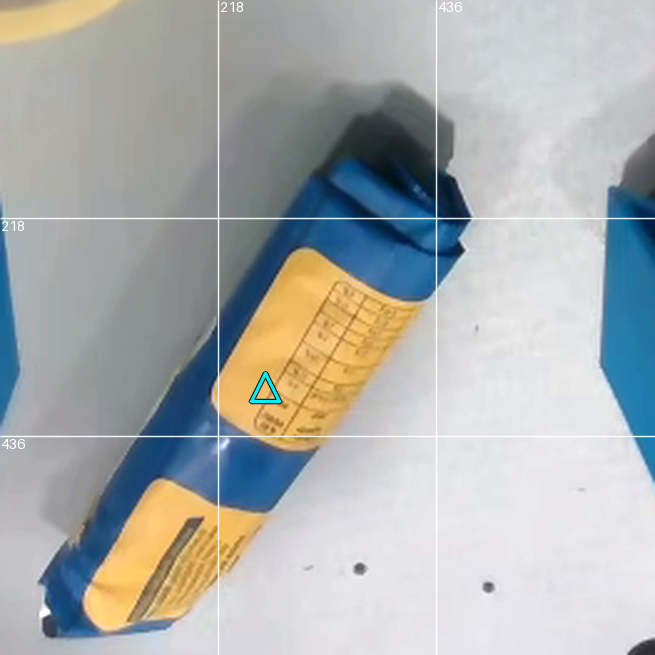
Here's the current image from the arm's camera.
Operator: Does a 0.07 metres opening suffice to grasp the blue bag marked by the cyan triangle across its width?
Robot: Yes
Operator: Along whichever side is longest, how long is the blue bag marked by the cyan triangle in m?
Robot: Roughly 0.150 metres at its longest.
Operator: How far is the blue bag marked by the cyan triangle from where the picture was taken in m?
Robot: It's 0.350 metres away.
